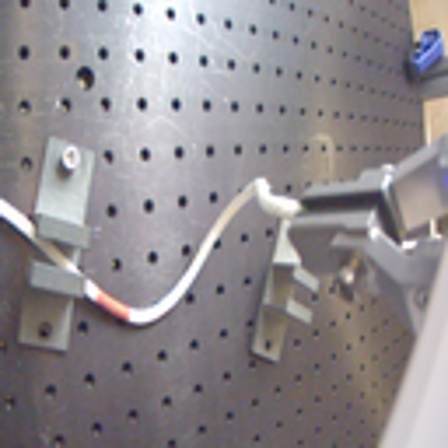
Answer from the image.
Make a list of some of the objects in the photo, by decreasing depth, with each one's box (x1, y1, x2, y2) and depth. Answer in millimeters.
1. blue plastic part: [410, 28, 444, 74], 426 mm
2. gray metal bracket: [252, 220, 318, 360], 285 mm
3. gray metal bracket: [18, 136, 94, 350], 185 mm

